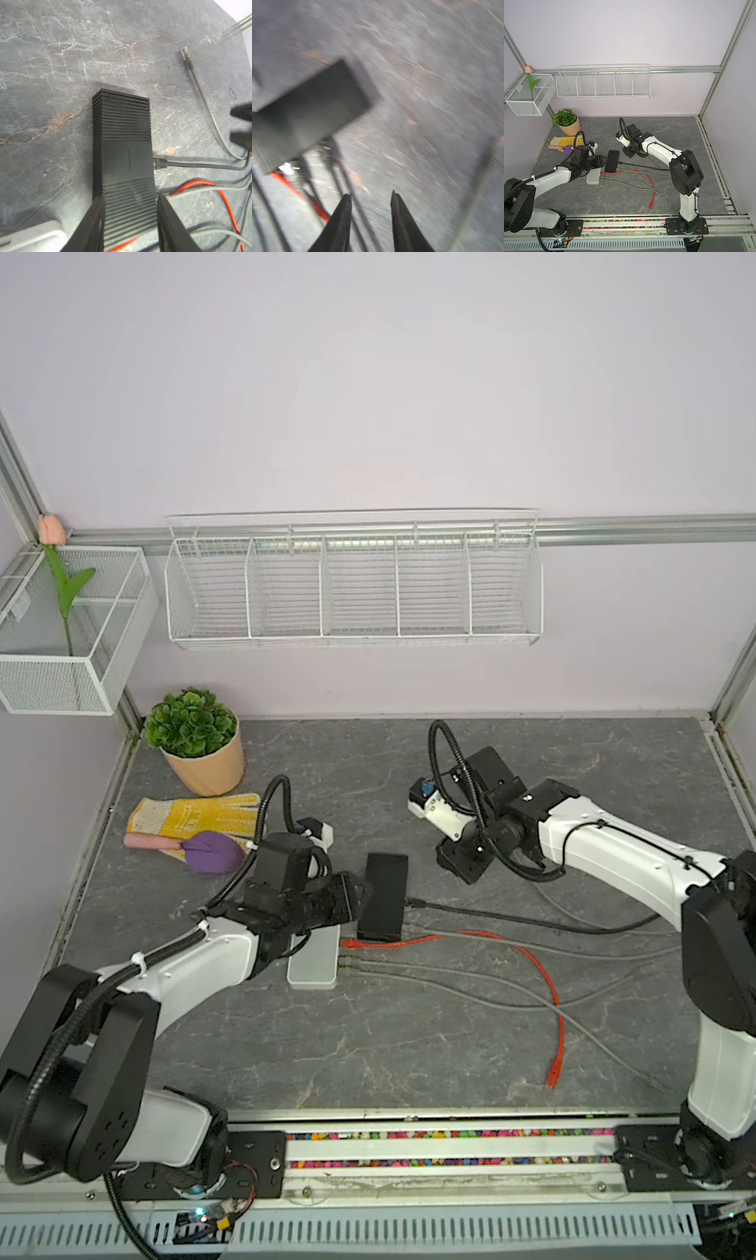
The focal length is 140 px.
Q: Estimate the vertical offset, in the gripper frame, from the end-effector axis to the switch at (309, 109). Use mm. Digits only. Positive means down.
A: -26
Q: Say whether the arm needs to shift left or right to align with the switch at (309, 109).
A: left
